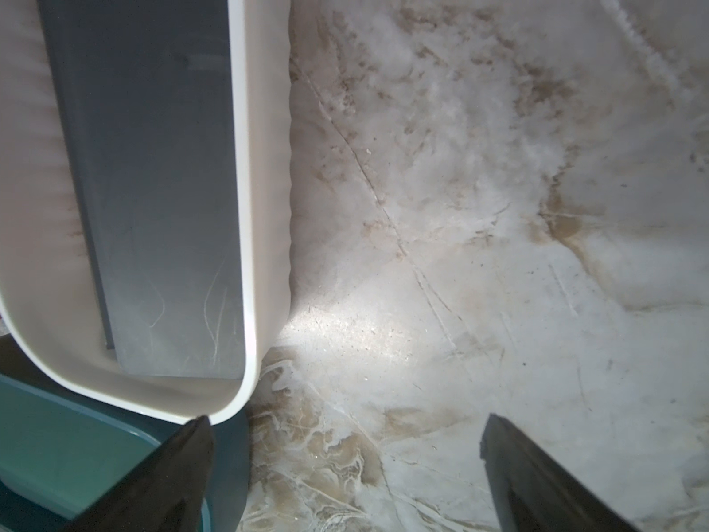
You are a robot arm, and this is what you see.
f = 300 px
Q: Would pulling the dark teal plastic tub seen at (x=37, y=446) to the right bring it closer to the centre of the photo?
A: yes
Q: To blur out the part of the white tub seen at (x=40, y=264) for privacy, which half of the image can stay sharp, right or left?
A: right
